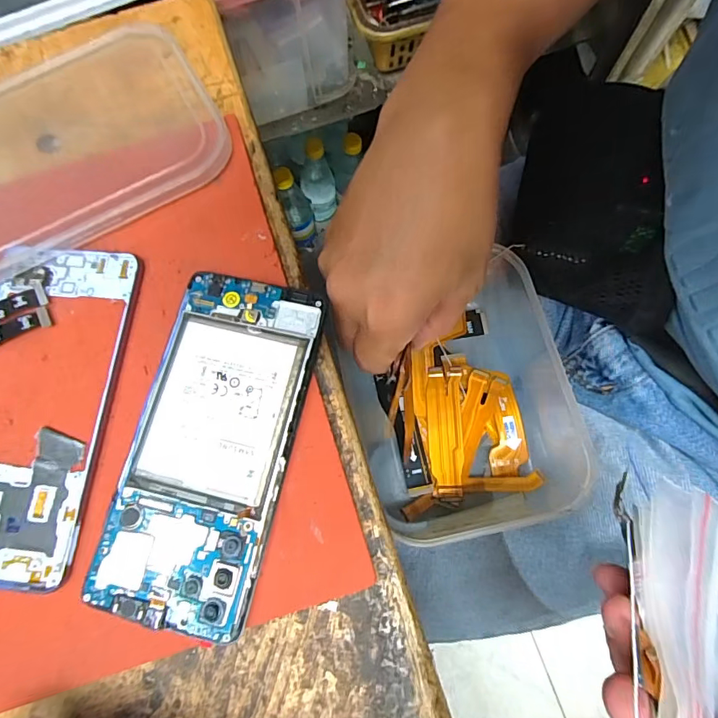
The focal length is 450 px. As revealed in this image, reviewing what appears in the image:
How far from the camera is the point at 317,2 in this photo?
374mm

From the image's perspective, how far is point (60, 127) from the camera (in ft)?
0.855

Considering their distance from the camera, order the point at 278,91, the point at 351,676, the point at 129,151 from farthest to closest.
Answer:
1. the point at 278,91
2. the point at 129,151
3. the point at 351,676

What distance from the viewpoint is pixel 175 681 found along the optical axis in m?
0.193

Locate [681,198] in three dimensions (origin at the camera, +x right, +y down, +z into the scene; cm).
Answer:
(17.5, -8.7, 24.3)

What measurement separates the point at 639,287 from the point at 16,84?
40.3 cm

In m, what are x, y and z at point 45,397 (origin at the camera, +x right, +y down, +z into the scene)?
(-0.151, 0.018, 0.219)

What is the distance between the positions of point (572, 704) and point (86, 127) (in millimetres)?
1061

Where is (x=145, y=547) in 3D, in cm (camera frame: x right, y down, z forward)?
(-9.0, 8.0, 19.3)

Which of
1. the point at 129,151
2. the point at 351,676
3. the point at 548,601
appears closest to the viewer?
the point at 351,676

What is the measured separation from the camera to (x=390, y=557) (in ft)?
0.668

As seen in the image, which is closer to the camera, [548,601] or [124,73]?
[124,73]

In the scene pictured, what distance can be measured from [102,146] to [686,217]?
1.076ft

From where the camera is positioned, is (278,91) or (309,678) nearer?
(309,678)

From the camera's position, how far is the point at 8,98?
26.3 centimetres

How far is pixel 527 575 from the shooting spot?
11.58 inches

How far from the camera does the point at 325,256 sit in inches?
8.98

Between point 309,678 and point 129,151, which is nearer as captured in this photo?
point 309,678

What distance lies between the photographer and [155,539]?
0.636ft

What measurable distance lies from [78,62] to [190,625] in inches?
12.30

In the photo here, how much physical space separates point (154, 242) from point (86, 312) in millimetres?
49

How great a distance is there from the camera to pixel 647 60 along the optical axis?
0.493m

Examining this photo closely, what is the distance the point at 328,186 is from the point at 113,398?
68.8 cm
